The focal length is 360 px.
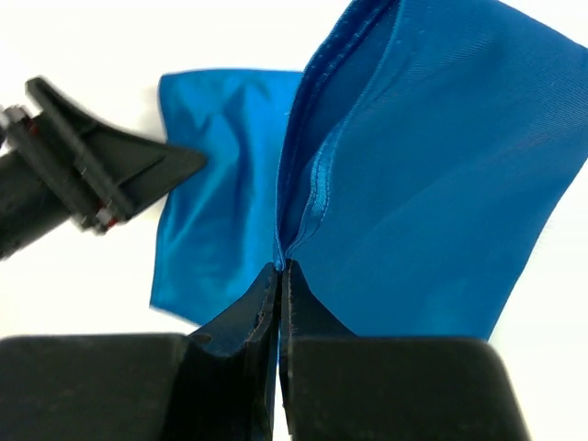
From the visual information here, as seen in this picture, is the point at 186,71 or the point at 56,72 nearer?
the point at 186,71

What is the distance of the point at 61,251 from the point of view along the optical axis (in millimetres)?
446

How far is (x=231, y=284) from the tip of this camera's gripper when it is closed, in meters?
0.19

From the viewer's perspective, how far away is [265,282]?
117 millimetres

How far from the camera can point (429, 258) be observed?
0.23 meters

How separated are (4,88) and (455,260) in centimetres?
55.0

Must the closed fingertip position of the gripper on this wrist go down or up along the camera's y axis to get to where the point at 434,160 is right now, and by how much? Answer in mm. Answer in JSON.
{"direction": "up", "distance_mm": 57}

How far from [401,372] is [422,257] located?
213 millimetres

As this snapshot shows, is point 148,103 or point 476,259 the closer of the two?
point 476,259

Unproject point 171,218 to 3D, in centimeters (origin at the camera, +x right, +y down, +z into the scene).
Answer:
(-11.9, -0.5, 34.7)

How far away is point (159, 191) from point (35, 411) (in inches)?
9.38

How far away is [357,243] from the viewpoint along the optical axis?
230 mm

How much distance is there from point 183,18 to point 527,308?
1.168 ft

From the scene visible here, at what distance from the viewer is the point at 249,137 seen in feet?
0.97

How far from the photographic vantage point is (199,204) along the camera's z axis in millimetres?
325

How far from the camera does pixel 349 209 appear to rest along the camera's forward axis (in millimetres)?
219

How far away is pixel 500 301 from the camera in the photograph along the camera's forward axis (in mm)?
233

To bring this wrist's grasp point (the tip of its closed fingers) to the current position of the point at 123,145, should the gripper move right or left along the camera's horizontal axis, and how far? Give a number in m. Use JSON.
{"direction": "left", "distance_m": 0.113}

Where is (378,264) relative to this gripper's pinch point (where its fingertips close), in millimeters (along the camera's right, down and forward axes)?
(58, 7, 86)

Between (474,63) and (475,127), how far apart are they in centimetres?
3.4

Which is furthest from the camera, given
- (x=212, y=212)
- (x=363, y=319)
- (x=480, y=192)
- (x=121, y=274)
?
(x=121, y=274)

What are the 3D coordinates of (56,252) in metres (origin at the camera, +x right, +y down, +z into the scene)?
(-0.299, 0.036, 0.450)

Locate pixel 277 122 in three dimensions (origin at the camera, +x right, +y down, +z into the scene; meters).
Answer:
(-0.015, -0.079, 0.284)

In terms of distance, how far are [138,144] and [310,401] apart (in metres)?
0.26

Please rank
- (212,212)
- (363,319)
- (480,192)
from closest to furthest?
(480,192) < (363,319) < (212,212)

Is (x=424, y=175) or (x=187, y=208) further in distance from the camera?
(x=187, y=208)

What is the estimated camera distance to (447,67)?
0.638 feet
